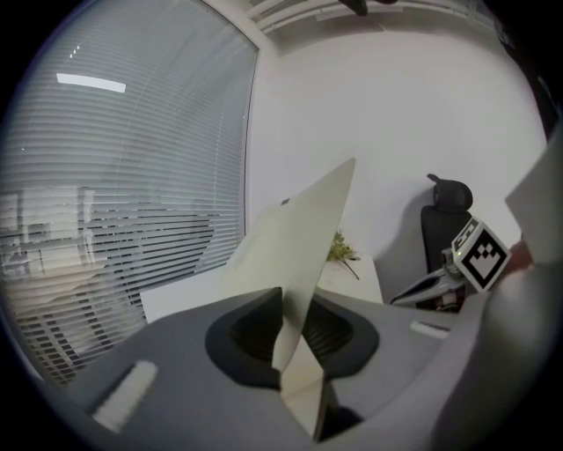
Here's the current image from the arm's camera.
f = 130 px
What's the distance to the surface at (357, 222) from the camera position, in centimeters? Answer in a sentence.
From the viewpoint of this photo, the surface at (357, 222) is 65.4 centimeters away.
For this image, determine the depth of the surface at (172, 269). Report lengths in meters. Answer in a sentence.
The surface at (172, 269) lies at roughly 0.383 meters from the camera.
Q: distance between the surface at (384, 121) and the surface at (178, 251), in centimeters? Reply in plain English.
Straight-line distance, the surface at (384, 121) to the surface at (178, 251): 116.4 centimeters.
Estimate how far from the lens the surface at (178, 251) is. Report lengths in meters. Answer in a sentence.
The distance between the lens and the surface at (178, 251) is 0.405 meters.
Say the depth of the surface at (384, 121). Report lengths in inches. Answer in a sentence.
The distance between the lens and the surface at (384, 121) is 20.3 inches.
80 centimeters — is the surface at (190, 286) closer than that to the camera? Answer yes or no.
Yes
